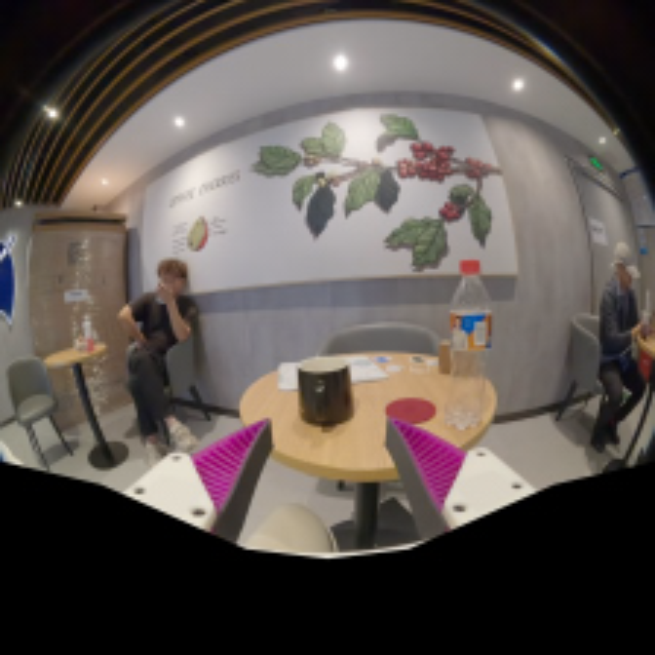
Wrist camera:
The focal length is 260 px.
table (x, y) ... (x=366, y=440)
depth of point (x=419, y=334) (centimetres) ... 122
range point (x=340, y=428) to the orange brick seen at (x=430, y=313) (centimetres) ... can't see any orange brick
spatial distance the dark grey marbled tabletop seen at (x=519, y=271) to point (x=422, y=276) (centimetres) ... no dark grey marbled tabletop in this image
